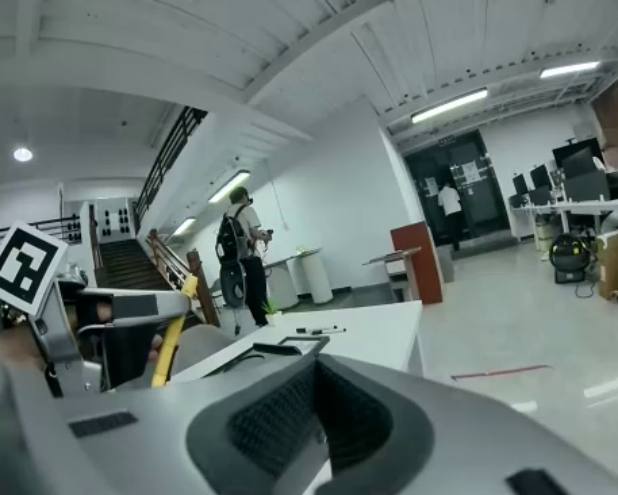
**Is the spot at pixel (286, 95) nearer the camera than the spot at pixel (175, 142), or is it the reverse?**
Pretty sure it's the spot at pixel (286, 95).

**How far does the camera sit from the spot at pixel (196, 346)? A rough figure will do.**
Close to 1.0 m.

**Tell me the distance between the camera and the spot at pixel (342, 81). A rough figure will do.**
I'd say 2.2 m.

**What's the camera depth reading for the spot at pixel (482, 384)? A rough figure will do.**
Maybe 0.8 m.

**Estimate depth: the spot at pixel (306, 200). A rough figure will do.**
I'd estimate 3.4 m.

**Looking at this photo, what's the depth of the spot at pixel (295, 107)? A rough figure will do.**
I'd estimate 2.5 m.

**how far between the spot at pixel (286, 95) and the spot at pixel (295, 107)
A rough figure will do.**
About 0.3 m, straight-line.

